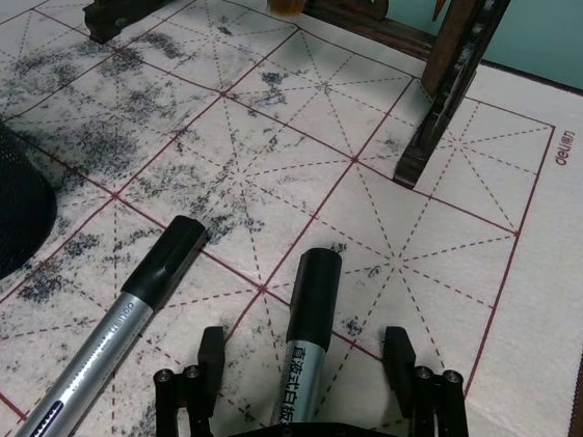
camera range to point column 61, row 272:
8 inches
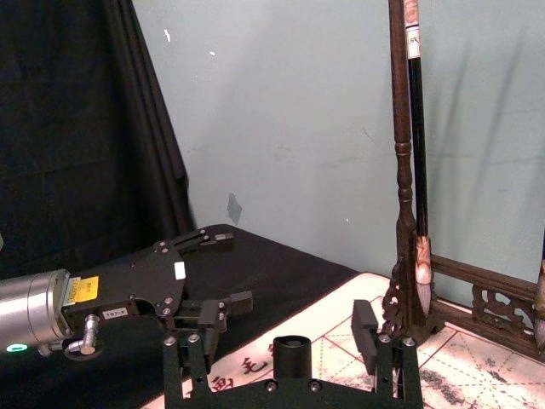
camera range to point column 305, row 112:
20 inches
